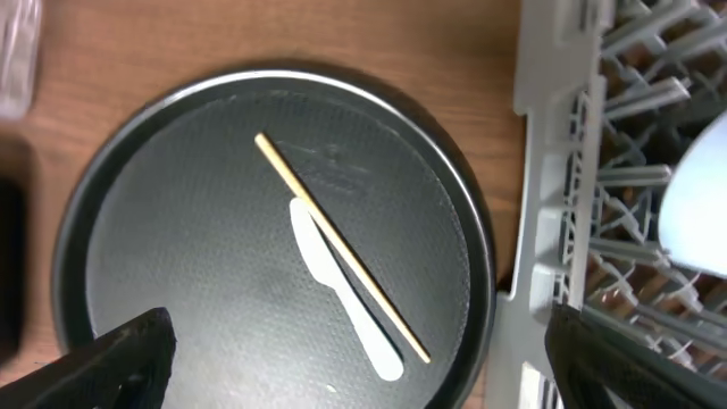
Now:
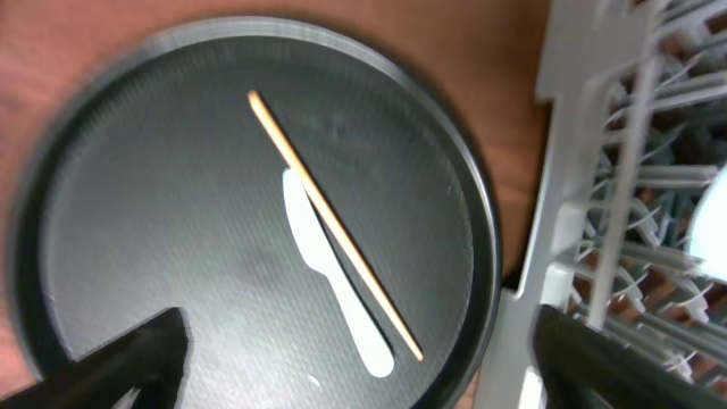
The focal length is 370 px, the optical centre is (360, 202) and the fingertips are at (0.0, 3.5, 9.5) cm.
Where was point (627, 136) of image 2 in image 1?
[585, 145]
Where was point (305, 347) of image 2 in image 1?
[320, 357]
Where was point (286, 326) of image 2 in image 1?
[302, 339]
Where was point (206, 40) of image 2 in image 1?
[214, 92]
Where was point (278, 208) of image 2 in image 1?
[288, 232]
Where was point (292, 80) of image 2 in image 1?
[292, 118]
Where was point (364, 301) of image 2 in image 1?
[370, 311]
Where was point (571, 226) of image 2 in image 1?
[550, 229]
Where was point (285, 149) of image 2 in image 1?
[290, 179]
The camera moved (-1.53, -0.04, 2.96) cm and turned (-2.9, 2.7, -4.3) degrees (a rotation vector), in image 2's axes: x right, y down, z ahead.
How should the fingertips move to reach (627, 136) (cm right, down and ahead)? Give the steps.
Same point in image 1: (585, 145)
Lens distortion: small
Corrected for the turn = (585, 145) rotated by (2.9, -2.7, 4.3) degrees = (568, 144)
Shift in x = 568 - 627 = -59 px
Pixels from centre = 568 - 360 = 208 px
Depth = (focal length * move right - pixels from centre * move ahead) / shift = (370 * (-1.53) - 208 * 2.96) / (-59) = (-566.1 - 615.68) / (-59) = -1181.78 / (-59) = 20.0 cm
Right of the camera ≈ 14.7 cm
Down from the camera ≈ -3.6 cm
Offset = (right, down, depth) - fingertips = (14.7, -3.6, 20.0) - (0.0, 3.5, 9.5) = (14.7, -7.1, 10.5) cm
Is that point where the fingertips would close? no
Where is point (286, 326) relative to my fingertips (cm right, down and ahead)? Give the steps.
Same point in image 1: (302, 339)
Lens distortion: small
Corrected for the turn = (302, 339) rotated by (2.9, -2.7, 4.3) degrees = (276, 314)
Shift in y = 314 - 326 = -12 px
Pixels from centre = 314 - 202 = 112 px
Depth = (focal length * move down - pixels from centre * move ahead) / shift = (370 * (-0.04) - 112 * 2.96) / (-12) = (-14.8 - 331.52) / (-12) = -346.32 / (-12) = 28.9 cm
Right of the camera = (x - centre x) * depth / focal length = (286 - 360) * 28.9 / 370 = -5.8 cm
Down from the camera = (y - centre y) * depth / focal length = (326 - 202) * 28.9 / 370 = 9.7 cm
Offset = (right, down, depth) - fingertips = (-5.8, 9.7, 28.9) - (0.0, 3.5, 9.5) = (-5.8, 6.2, 19.4) cm
Is that point where the fingertips would close? no
